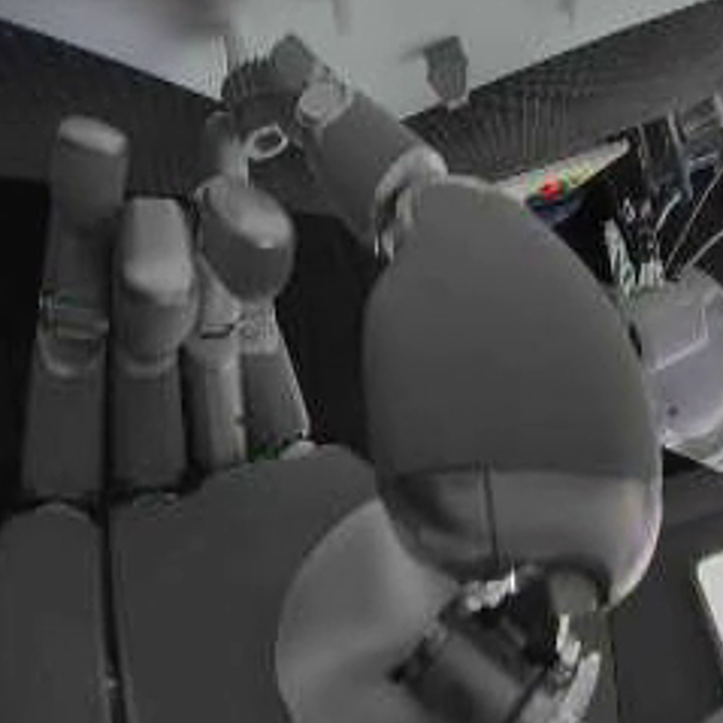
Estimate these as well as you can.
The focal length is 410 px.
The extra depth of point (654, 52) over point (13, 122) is 117 mm.
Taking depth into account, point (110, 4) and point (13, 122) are 86 mm apart.
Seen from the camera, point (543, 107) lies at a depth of 308 mm.
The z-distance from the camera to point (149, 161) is 208 mm.
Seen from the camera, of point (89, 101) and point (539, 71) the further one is point (539, 71).
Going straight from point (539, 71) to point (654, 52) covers 118 mm.
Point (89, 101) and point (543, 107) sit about 343 mm from each other.
